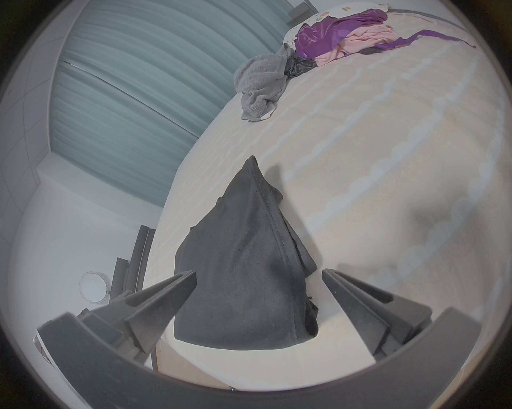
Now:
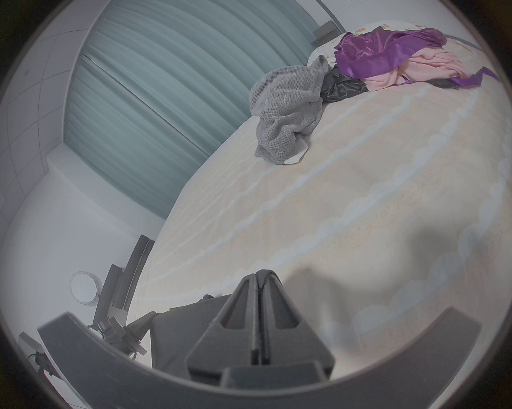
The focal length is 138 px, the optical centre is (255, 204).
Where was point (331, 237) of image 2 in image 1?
[283, 141]
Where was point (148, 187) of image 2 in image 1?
[141, 178]
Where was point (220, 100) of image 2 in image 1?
[203, 84]
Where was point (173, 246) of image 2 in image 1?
[181, 206]
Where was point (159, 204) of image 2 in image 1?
[155, 193]
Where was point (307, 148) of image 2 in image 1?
[275, 108]
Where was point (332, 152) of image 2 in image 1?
[287, 107]
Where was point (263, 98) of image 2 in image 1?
[243, 79]
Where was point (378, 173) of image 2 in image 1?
[307, 109]
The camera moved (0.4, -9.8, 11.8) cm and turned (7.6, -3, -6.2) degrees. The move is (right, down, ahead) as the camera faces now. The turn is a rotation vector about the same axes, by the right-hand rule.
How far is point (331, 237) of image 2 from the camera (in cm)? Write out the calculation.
Match in image 1: (283, 141)
Lens distortion: too large to triangulate
Estimated depth ≈ 10.6 cm
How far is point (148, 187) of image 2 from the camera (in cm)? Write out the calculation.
Match in image 1: (141, 178)
Lens distortion: too large to triangulate
Estimated depth ≈ 173.6 cm
